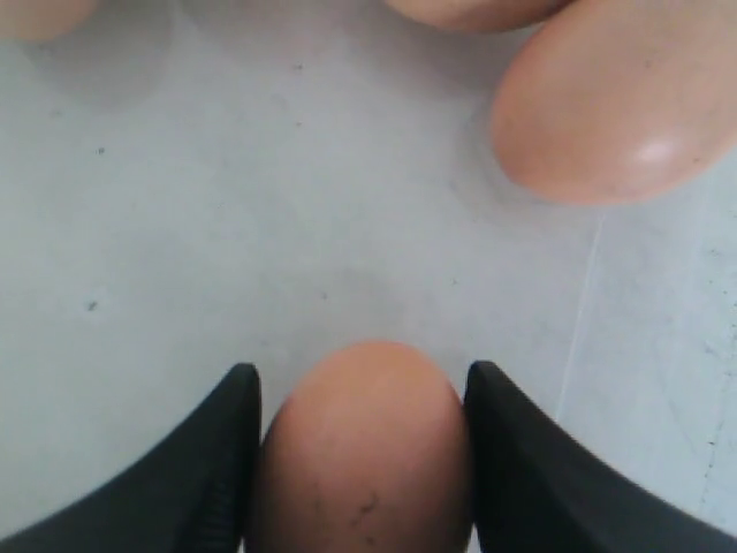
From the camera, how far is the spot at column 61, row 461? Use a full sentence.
The distance from the camera to the spot at column 61, row 461 comes out to 5.4 inches.

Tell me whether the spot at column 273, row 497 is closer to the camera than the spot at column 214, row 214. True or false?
True

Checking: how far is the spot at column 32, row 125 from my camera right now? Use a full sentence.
The distance from the camera to the spot at column 32, row 125 comes out to 5.5 inches.

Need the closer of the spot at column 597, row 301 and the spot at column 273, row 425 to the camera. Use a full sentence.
Of the spot at column 597, row 301 and the spot at column 273, row 425, nearest the camera position is the spot at column 273, row 425.

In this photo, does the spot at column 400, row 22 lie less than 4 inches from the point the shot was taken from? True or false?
False

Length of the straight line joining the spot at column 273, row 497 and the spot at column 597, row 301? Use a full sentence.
The distance from the spot at column 273, row 497 to the spot at column 597, row 301 is 3.7 inches.

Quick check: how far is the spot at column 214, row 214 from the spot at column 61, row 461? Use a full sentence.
distance from the spot at column 214, row 214 to the spot at column 61, row 461 is roughly 2.7 inches

